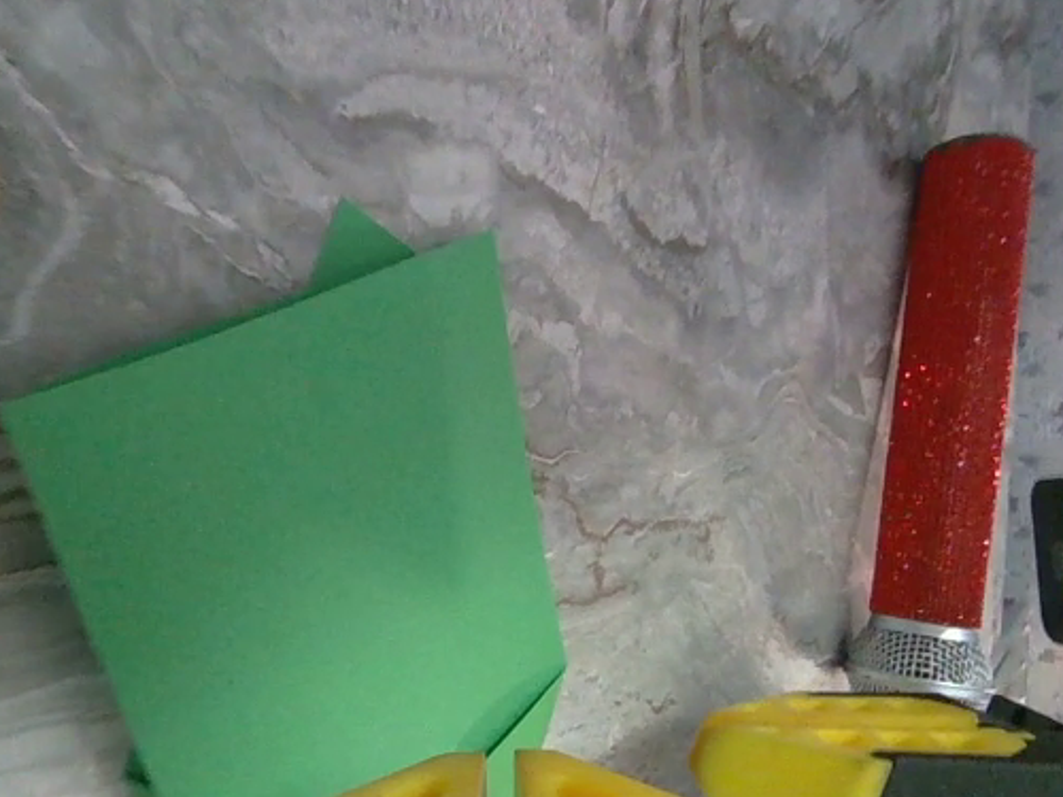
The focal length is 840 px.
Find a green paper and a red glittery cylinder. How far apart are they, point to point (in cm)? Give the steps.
Green paper: pixel (288, 504), depth ≈ 13.3 cm
Red glittery cylinder: pixel (968, 239), depth ≈ 30.8 cm
Difference across the image ≈ 23.2 cm
Depth difference = 30.8 - 13.3 = 17.5 cm
Straight-line distance = sqrt(difference across the image^2 + depth difference^2) = sqrt(23.2^2 + 17.5^2) = 29.1 cm
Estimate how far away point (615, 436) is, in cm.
20.3
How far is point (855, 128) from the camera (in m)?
0.288
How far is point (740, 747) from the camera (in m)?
0.180
